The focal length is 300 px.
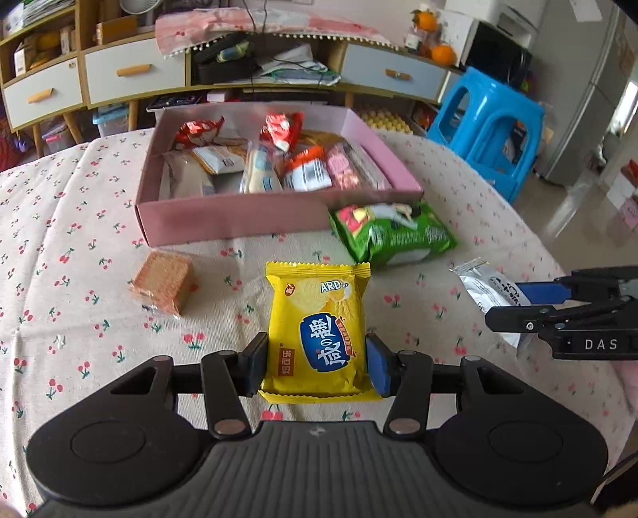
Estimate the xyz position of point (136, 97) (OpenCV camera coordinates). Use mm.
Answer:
(-621, -600, 752)

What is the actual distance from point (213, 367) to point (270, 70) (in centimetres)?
105.8

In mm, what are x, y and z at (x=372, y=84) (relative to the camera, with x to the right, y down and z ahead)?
(218, -729, 983)

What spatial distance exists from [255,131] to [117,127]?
0.90 meters

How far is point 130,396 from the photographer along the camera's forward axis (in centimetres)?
6.3

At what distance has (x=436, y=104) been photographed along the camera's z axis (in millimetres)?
1113

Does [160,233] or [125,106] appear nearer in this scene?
[160,233]

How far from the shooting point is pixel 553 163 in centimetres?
127.1

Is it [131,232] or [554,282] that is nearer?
[554,282]

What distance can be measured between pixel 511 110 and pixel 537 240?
692mm

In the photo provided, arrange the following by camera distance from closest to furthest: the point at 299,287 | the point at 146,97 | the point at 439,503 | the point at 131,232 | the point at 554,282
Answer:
the point at 439,503
the point at 299,287
the point at 554,282
the point at 131,232
the point at 146,97

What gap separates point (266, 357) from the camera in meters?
0.14

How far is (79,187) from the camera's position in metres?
0.25

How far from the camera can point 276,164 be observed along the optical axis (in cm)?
28.2

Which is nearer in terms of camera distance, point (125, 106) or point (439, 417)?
point (439, 417)

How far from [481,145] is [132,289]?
1039 mm

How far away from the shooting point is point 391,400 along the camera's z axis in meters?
0.18

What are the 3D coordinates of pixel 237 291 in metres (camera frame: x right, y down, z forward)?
(-0.057, 0.015, 0.210)

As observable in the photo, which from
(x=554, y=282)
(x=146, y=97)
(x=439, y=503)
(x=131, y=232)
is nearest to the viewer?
(x=439, y=503)

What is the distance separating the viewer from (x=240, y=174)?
0.29 metres

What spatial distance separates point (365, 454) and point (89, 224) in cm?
29.3

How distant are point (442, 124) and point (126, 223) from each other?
1.19m

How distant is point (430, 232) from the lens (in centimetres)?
23.7
